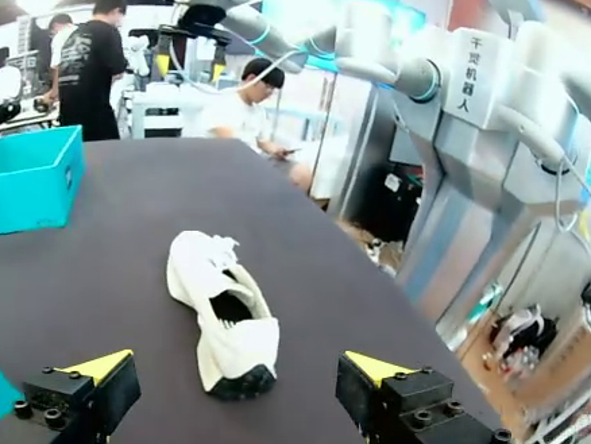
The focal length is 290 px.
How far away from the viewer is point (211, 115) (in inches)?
59.87

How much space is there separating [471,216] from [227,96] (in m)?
1.418

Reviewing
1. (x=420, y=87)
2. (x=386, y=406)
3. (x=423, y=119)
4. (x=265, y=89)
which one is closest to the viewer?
(x=386, y=406)

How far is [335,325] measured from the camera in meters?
0.439

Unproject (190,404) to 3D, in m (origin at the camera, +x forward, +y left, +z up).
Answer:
(0.262, 0.112, -0.209)

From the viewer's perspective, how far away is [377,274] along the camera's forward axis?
0.600 metres

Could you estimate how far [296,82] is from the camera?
402.0cm

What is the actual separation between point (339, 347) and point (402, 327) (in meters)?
0.153

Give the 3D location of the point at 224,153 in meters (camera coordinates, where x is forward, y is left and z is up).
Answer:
(1.044, 0.262, 0.266)

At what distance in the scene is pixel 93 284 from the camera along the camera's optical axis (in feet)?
1.181

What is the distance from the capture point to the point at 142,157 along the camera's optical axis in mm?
845

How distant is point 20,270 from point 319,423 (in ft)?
1.753

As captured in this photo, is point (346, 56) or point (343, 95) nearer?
point (346, 56)

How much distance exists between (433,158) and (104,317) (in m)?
0.862

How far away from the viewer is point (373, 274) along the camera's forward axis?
596 mm

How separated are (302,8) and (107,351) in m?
1.904

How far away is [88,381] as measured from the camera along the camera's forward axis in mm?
56

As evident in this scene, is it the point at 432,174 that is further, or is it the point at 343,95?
the point at 343,95

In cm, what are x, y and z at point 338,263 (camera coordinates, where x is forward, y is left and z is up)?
(59.4, -9.1, -8.6)

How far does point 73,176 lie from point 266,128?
141.6cm

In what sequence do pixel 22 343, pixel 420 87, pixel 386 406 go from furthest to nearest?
1. pixel 420 87
2. pixel 22 343
3. pixel 386 406

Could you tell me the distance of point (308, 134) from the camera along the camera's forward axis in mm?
3119

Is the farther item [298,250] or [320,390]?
[298,250]
